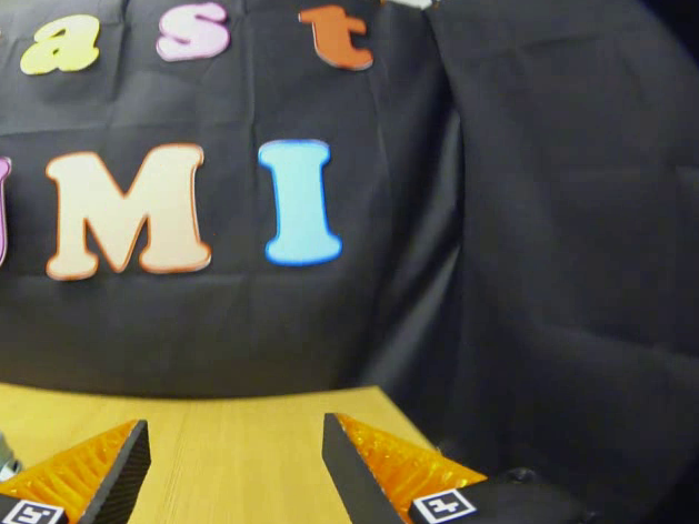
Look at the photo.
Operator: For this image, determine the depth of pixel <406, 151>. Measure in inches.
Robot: about 33 inches
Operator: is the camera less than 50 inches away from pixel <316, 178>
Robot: yes
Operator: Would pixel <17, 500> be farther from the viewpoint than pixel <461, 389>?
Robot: no
